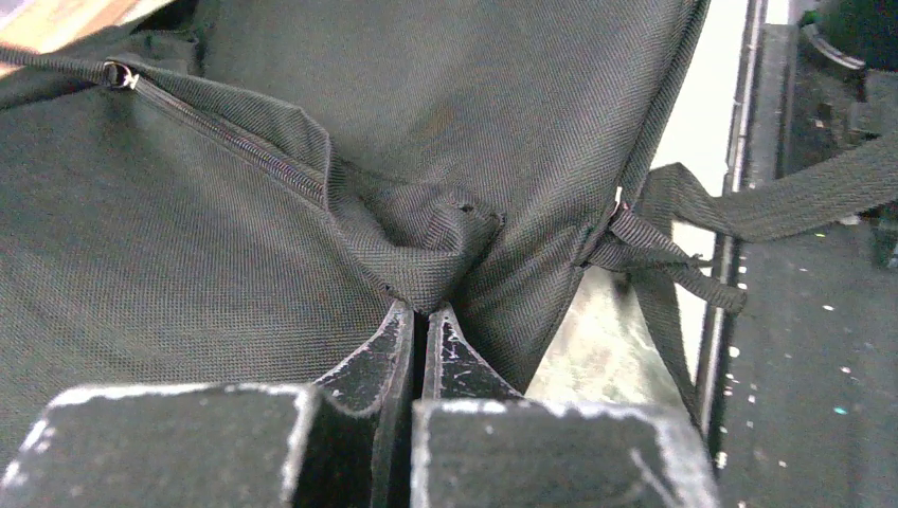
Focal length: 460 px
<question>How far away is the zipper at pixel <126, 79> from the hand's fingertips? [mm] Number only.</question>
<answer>201</answer>
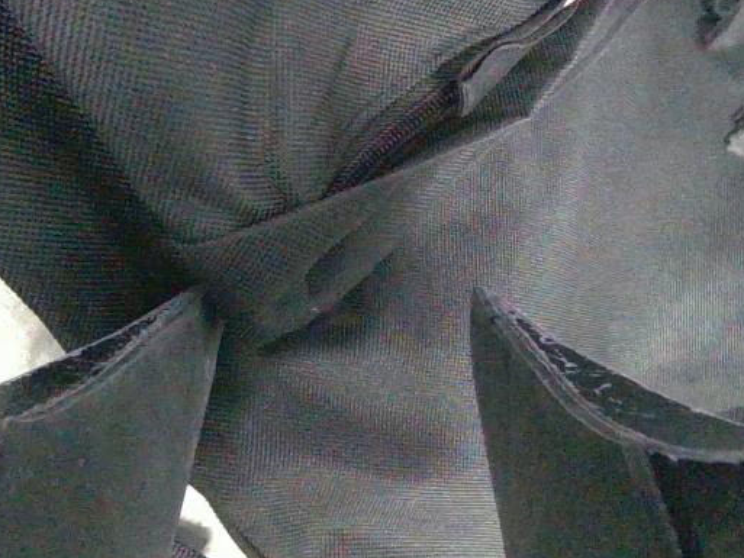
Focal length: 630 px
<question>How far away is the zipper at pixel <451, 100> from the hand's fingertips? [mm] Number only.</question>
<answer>58</answer>
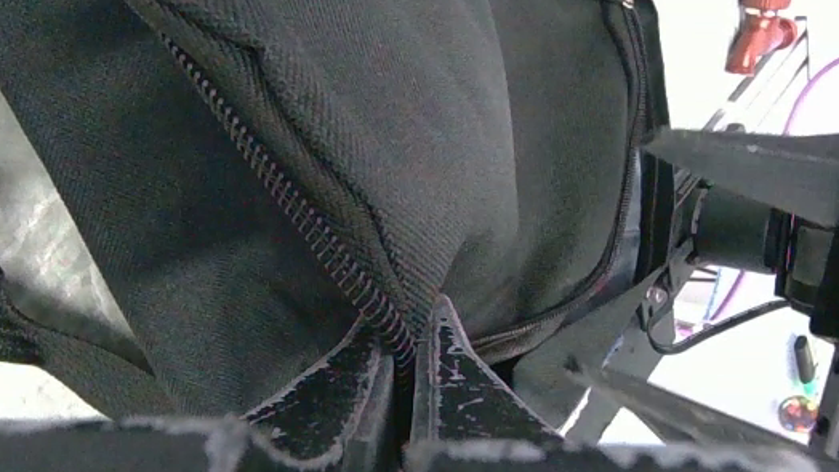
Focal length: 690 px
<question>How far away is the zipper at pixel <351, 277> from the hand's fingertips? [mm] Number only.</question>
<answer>17</answer>
